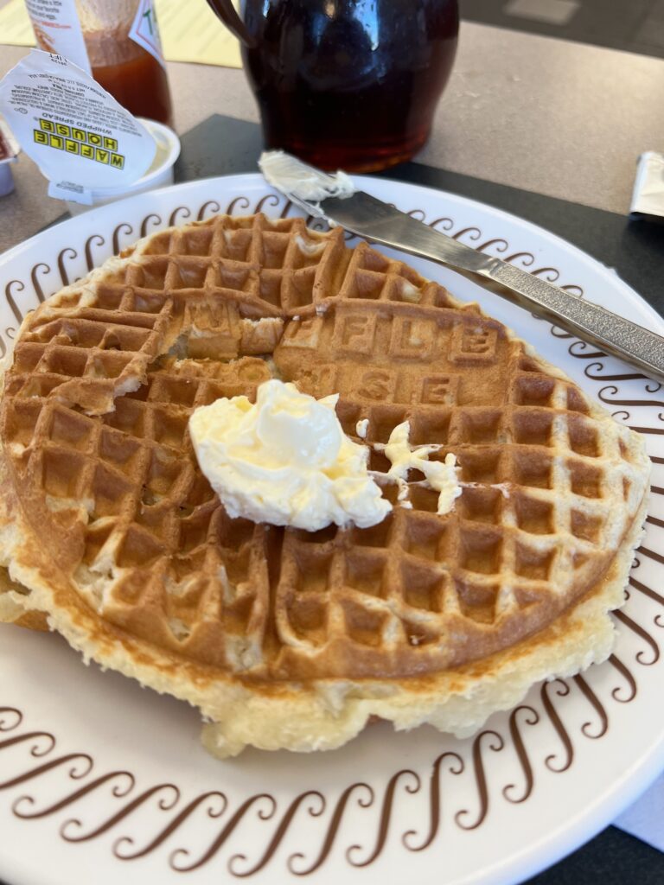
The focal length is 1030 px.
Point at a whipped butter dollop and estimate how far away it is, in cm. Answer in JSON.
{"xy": [285, 461], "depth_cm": 25.5}
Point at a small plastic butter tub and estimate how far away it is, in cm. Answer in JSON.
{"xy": [150, 176], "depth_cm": 36.5}
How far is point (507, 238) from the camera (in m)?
0.344
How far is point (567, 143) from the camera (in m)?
0.454
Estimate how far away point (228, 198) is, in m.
0.361
